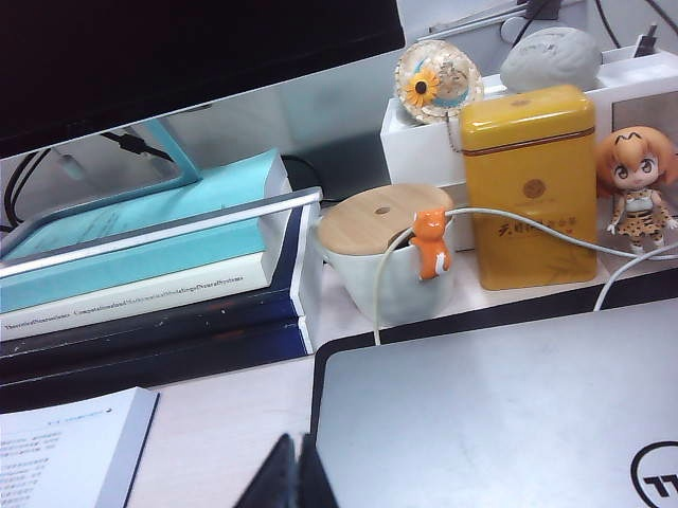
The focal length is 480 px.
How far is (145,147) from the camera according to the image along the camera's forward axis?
1.651 ft

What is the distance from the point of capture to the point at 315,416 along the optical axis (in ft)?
0.968

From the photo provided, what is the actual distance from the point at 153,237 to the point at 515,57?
0.318m

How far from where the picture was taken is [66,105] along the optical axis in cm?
37.8

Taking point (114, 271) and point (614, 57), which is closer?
point (114, 271)

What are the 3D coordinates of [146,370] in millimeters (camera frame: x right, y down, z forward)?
(-151, 90, 369)

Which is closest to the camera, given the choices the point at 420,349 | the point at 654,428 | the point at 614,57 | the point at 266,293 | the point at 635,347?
the point at 654,428

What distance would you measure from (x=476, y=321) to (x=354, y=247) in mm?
102

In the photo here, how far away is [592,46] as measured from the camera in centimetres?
35.9

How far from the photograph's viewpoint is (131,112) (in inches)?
15.04

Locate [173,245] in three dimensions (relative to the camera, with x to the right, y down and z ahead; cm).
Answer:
(-13.2, -0.6, 37.0)

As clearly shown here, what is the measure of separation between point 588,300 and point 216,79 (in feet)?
1.032

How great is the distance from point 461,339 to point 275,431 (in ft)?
0.427

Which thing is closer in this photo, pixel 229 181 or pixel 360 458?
pixel 360 458

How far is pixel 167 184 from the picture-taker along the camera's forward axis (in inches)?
19.21

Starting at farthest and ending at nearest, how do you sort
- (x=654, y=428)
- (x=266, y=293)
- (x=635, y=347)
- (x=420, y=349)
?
(x=266, y=293), (x=420, y=349), (x=635, y=347), (x=654, y=428)

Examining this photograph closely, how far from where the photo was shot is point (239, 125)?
1.847 feet

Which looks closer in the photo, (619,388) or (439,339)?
(619,388)

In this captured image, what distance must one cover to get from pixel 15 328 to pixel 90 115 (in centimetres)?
18.4

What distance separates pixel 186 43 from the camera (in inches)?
14.16

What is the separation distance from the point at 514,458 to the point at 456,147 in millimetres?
238

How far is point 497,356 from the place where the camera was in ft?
0.904

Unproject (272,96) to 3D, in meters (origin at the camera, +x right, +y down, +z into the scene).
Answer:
(-0.082, -0.177, 0.548)
